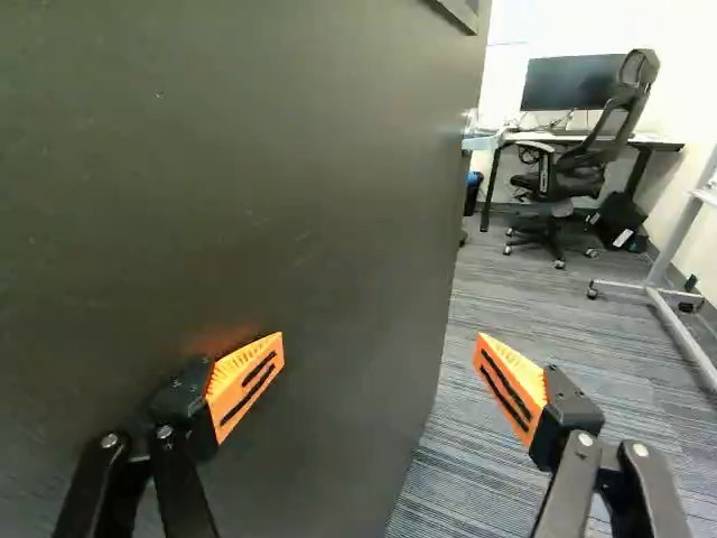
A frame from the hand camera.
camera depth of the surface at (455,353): 1.32 metres
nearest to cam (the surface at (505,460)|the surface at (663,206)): the surface at (505,460)
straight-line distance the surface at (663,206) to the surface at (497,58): 1.78 metres
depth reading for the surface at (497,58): 2.30 metres
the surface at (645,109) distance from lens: 2.07 metres
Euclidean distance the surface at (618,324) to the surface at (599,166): 0.98 metres
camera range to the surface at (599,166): 1.64 metres
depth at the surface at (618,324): 1.42 metres
